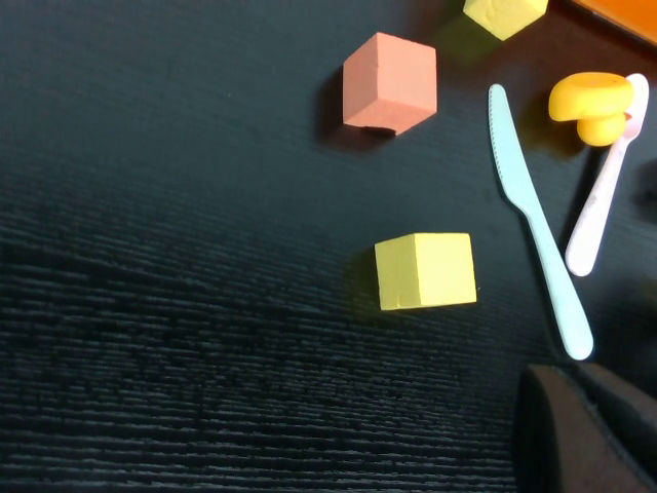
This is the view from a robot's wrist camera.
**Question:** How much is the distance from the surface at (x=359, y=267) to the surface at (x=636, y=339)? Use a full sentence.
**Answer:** The Euclidean distance from the surface at (x=359, y=267) to the surface at (x=636, y=339) measures 8.9 inches.

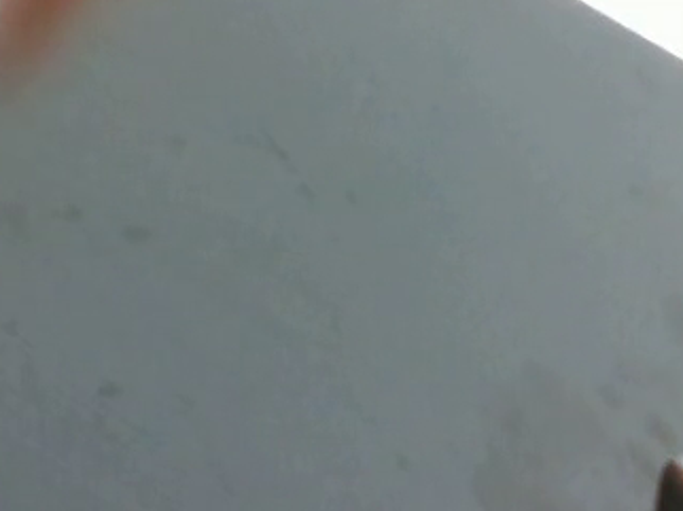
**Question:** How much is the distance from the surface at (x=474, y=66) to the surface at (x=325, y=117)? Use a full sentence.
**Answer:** The Euclidean distance from the surface at (x=474, y=66) to the surface at (x=325, y=117) measures 4.1 inches.

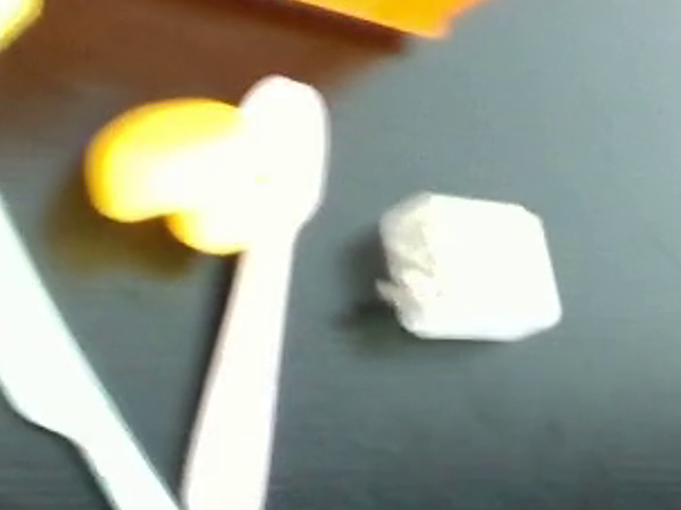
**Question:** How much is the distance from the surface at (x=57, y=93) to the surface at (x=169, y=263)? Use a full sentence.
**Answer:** The Euclidean distance from the surface at (x=57, y=93) to the surface at (x=169, y=263) measures 2.6 inches.

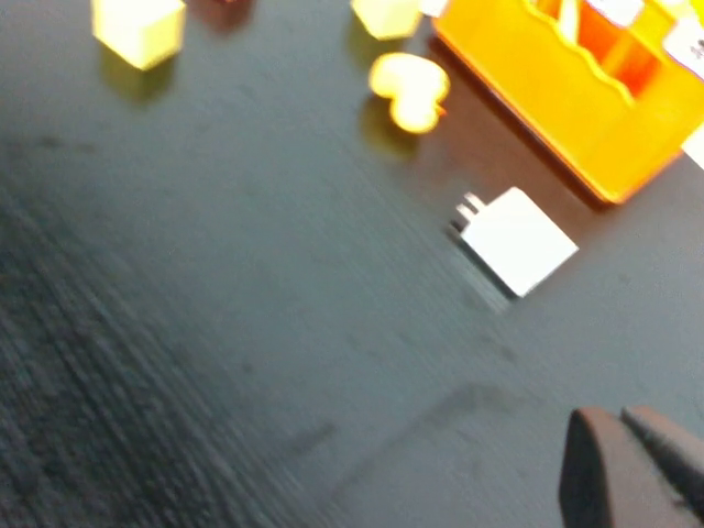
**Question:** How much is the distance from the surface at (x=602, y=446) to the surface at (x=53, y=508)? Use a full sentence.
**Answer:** The Euclidean distance from the surface at (x=602, y=446) to the surface at (x=53, y=508) measures 10.4 inches.

